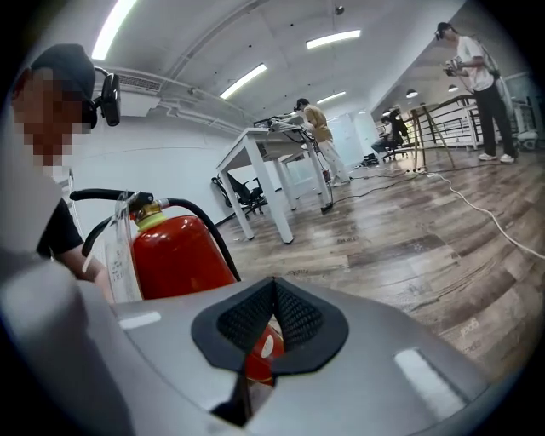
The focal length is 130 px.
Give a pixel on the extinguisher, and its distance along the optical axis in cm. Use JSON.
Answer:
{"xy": [178, 255], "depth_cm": 11.3}

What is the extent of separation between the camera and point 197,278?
0.121 m

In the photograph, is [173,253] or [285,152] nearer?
[173,253]

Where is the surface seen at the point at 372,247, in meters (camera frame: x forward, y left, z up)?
(0.477, -0.420, -0.137)

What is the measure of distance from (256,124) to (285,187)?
2.800 ft

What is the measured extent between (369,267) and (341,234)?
0.292 m

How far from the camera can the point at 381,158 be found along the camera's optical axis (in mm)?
2520

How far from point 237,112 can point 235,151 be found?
14.639ft

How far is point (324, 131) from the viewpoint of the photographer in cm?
167.2

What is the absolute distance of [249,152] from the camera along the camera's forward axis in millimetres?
702

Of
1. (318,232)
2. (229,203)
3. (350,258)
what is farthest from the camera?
(229,203)

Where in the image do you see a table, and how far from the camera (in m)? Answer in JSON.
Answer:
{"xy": [272, 145], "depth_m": 0.853}

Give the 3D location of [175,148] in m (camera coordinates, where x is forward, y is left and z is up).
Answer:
(2.231, 2.207, 1.486)

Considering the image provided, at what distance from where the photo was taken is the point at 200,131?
112.93 inches

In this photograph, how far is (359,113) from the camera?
380.7 centimetres

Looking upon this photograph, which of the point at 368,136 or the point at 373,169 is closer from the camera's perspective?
the point at 373,169

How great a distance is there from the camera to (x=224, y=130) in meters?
3.708

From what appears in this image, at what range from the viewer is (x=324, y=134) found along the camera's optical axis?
168.8cm

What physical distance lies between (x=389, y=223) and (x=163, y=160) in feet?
11.124
